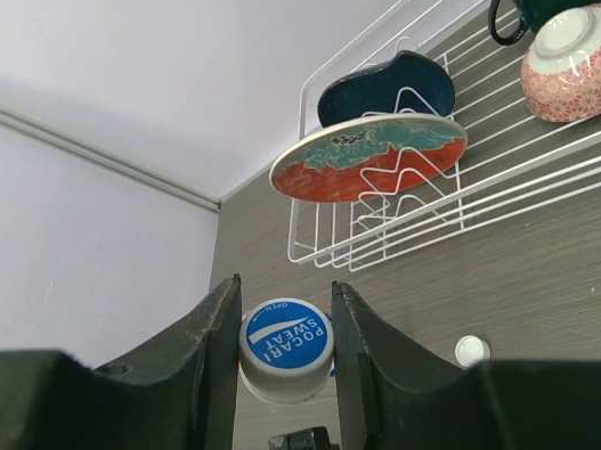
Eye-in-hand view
Q1. How much more distant from the viewpoint is the spot at [301, 188] than the spot at [139, 369] (millimetres)? A rough figure will do. Number only.
A1. 473

Q2. Can you tell if the spot at [476, 111] is closer to the camera than the spot at [324, 267]? True or false?
A2. True.

Q3. Is it the spot at [558, 107] or the spot at [167, 196] that's closer to the camera?
A3. spot at [558, 107]

